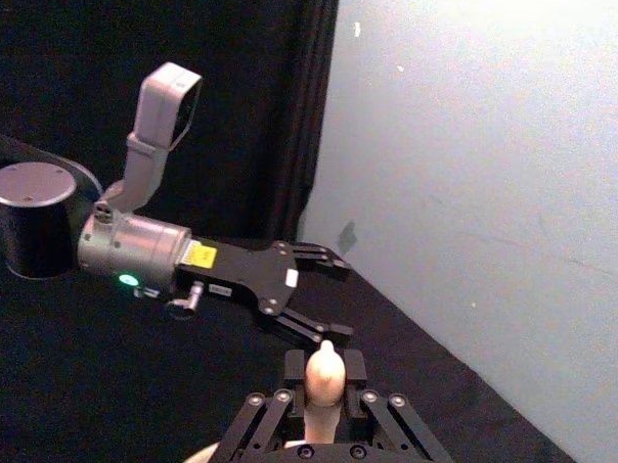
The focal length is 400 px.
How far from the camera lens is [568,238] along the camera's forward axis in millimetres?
411

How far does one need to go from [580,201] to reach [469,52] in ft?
0.850

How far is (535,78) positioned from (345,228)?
1.453 feet

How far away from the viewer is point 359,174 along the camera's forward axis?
77.6cm

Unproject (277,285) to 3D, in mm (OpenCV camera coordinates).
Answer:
(-25, 44, 327)

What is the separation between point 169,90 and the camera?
23.0 cm

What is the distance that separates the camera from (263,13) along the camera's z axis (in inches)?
33.72

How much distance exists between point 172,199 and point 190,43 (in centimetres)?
33.2

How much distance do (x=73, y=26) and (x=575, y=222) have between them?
0.857 metres

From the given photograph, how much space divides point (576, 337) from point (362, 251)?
1.314ft

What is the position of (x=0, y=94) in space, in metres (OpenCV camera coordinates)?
(-0.561, -0.250, 0.723)

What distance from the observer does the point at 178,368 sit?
407 millimetres

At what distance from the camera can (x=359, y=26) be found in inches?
31.49

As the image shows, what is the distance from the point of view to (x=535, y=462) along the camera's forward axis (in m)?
0.369

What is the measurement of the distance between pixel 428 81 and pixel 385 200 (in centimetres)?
20.2

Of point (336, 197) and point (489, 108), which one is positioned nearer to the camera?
point (489, 108)

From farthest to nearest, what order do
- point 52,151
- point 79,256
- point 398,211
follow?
point 52,151
point 398,211
point 79,256

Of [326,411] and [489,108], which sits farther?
[489,108]

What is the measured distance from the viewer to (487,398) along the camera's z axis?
1.478ft

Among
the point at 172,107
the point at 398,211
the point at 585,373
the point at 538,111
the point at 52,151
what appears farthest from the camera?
the point at 52,151

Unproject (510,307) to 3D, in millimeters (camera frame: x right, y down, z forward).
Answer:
(234, 88, 468)

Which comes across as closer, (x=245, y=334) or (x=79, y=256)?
(x=79, y=256)

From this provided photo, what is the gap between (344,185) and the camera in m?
0.828
